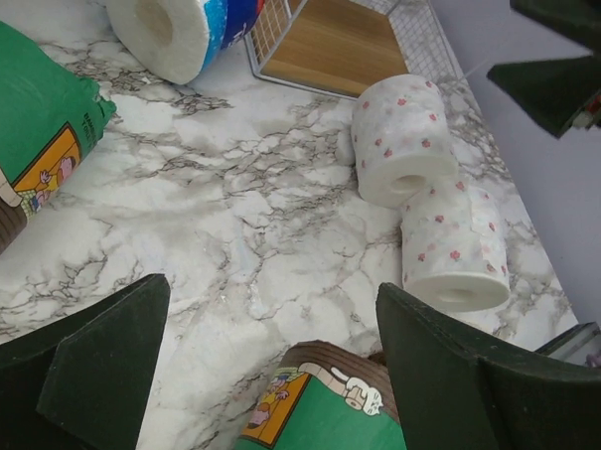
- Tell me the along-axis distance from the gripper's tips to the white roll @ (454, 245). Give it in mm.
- Roughly 173 millimeters ahead of the tips.
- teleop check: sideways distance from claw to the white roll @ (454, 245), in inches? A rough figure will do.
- About 7 inches right, I think.
